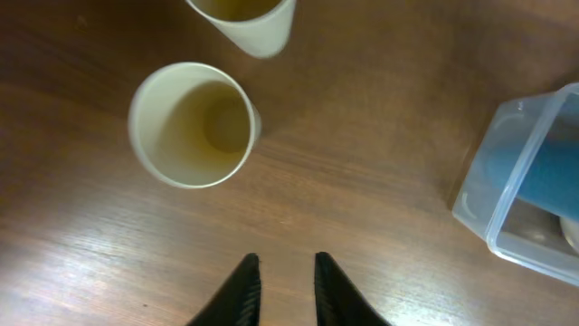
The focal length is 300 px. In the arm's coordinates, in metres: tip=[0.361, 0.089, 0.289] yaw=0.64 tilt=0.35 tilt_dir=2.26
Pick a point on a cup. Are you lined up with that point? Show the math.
Cup: pixel (251, 31)
Where the gripper would land: (293, 166)
Offset right in the picture ≈ -0.031 m
Offset up in the picture ≈ 0.121 m
Picture right, in the arm's axes = (cos(yaw), sin(yaw)) = (cos(0.64), sin(0.64)) = (0.802, 0.597)
Picture up, in the arm's axes = (-sin(yaw), cos(yaw)) = (-0.597, 0.802)
Move = offset right * picture right + offset up * picture up = -0.031 * (0.802, 0.597) + 0.121 * (-0.597, 0.802) = (-0.097, 0.079) m
New position = tip + move = (0.361, 0.089) + (-0.097, 0.079) = (0.264, 0.168) m
Length of the move = sqrt((-0.097)^2 + 0.079^2) = 0.125 m
Lined up (within 0.02 m)? 0.125 >= 0.02, so no
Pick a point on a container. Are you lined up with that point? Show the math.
Container: pixel (513, 166)
Where the gripper would land: (293, 166)
Offset right in the picture ≈ 0.223 m
Offset up in the picture ≈ 0.012 m
Picture right, in the arm's axes = (cos(yaw), sin(yaw)) = (cos(0.64), sin(0.64)) = (0.802, 0.597)
Picture up, in the arm's axes = (-sin(yaw), cos(yaw)) = (-0.597, 0.802)
Move = offset right * picture right + offset up * picture up = 0.223 * (0.802, 0.597) + 0.012 * (-0.597, 0.802) = (0.172, 0.143) m
New position = tip + move = (0.361, 0.089) + (0.172, 0.143) = (0.533, 0.232) m
Length of the move = sqrt(0.172^2 + 0.143^2) = 0.224 m
Lined up (within 0.02 m)? 0.224 >= 0.02, so no
